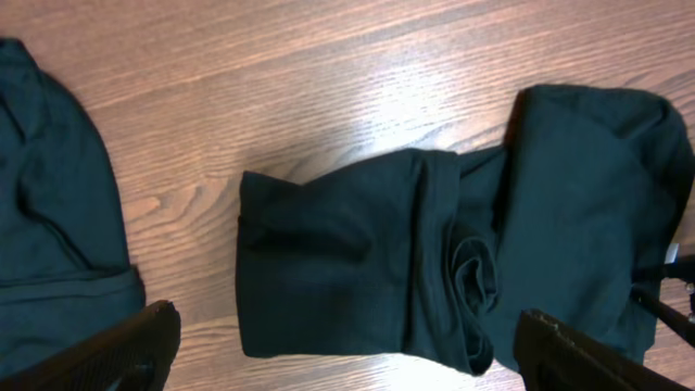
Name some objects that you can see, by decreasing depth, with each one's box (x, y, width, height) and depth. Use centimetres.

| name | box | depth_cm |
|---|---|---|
| dark green folded cloth | [0, 39, 144, 339] | 29.9 |
| dark green folded cloth | [236, 86, 459, 289] | 27.4 |

